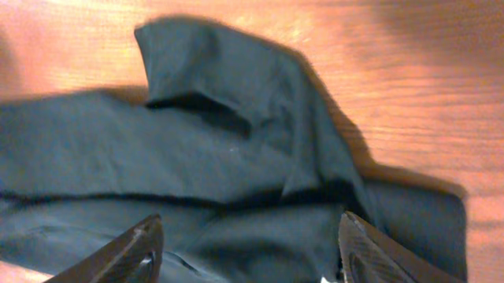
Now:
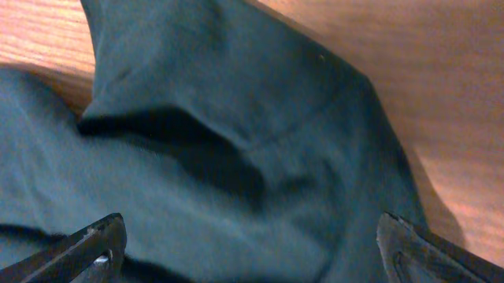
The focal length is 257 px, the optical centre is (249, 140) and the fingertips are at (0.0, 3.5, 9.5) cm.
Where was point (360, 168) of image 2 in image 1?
[301, 107]
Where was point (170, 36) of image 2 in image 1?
[190, 53]
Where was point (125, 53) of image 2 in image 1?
[165, 66]
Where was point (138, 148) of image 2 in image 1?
[179, 113]
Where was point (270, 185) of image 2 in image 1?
[253, 127]
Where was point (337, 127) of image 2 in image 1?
[284, 88]
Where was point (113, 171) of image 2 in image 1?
[166, 128]
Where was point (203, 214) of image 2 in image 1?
[218, 148]
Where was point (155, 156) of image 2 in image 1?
[188, 116]
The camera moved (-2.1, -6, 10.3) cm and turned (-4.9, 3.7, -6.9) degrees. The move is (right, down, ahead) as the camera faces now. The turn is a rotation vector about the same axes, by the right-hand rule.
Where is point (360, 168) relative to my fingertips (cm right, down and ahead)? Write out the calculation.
Match in image 1: (301, 107)
Lens distortion: small
Without the rotation = (301, 107) rotated by (4.9, -3.7, 6.9) degrees = (289, 90)
Disparity in y = 90 - 168 = -78 px
Pixels from centre = 90 - 140 = -50 px
Depth = (focal length * move down - pixels from centre * move ahead) / disparity = (257 * (-6) - (-50) * 10.3) / (-78) = (-1542 - (-515)) / (-78) = -1027 / (-78) = 13.2 cm
Right of the camera = (x - centre x) * depth / focal length = (360 - 249) * 13.2 / 257 = 5.7 cm
Down from the camera = (y - centre y) * depth / focal length = (168 - 140) * 13.2 / 257 = 1.4 cm
From the fingertips = (right, down, depth) - fingertips = (5.7, 1.4, 13.2) - (0.0, 3.5, 9.5) = (5.7, -2.1, 3.7) cm
Between the fingers? no
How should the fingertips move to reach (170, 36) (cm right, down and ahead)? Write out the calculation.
Match in image 1: (190, 53)
Lens distortion: small
Without the rotation = (190, 53) rotated by (4.9, -3.7, 6.9) degrees = (183, 18)
Disparity in y = 18 - 36 = -18 px
Pixels from centre = 18 - 140 = -122 px
Depth = (focal length * move down - pixels from centre * move ahead) / disparity = (257 * (-6) - (-122) * 10.3) / (-18) = (-1542 - (-1256.6)) / (-18) = -285.4 / (-18) = 15.9 cm
Right of the camera = (x - centre x) * depth / focal length = (170 - 249) * 15.9 / 257 = -4.9 cm
Down from the camera = (y - centre y) * depth / focal length = (36 - 140) * 15.9 / 257 = -6.4 cm
From the fingertips = (right, down, depth) - fingertips = (-4.9, -6.4, 15.9) - (0.0, 3.5, 9.5) = (-4.9, -9.9, 6.4) cm
Between the fingers? no
